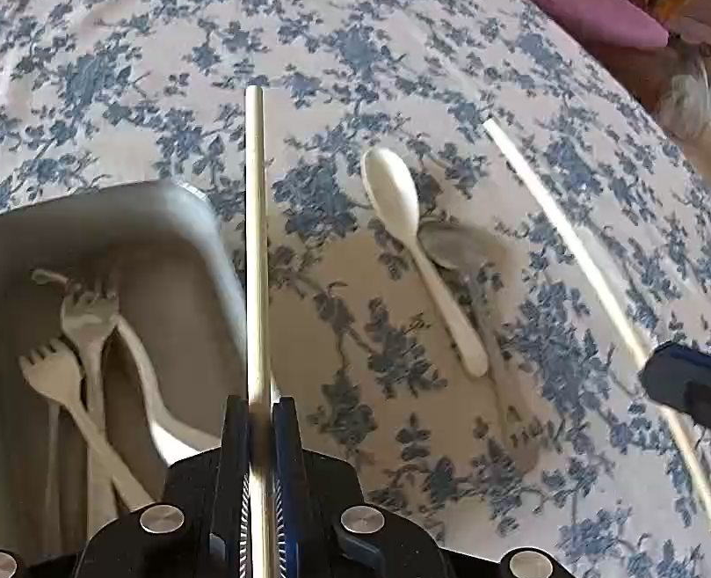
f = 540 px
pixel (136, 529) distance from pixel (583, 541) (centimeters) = 25
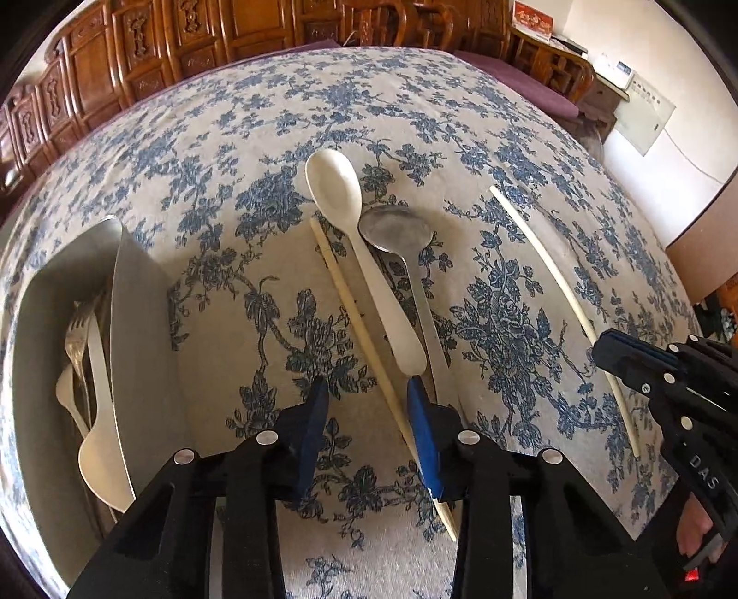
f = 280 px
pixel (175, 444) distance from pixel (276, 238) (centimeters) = 13
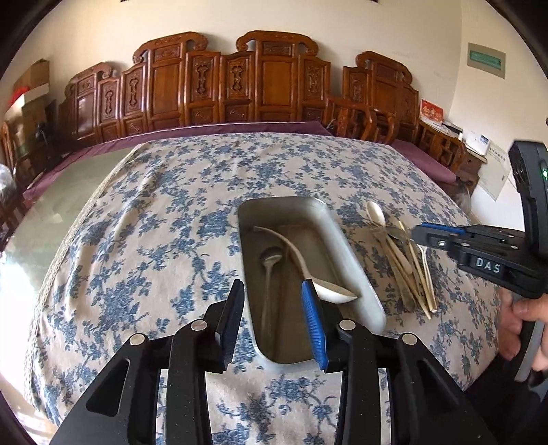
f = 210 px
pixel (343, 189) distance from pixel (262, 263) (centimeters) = 26
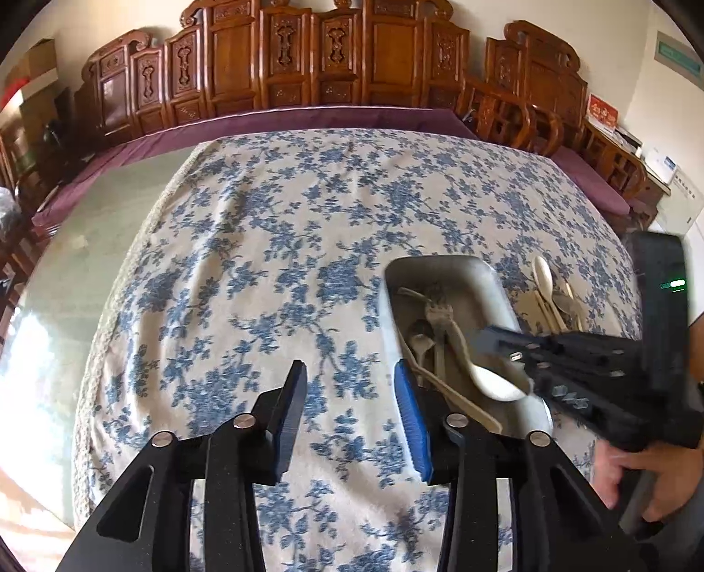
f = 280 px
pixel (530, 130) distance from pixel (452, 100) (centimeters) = 57
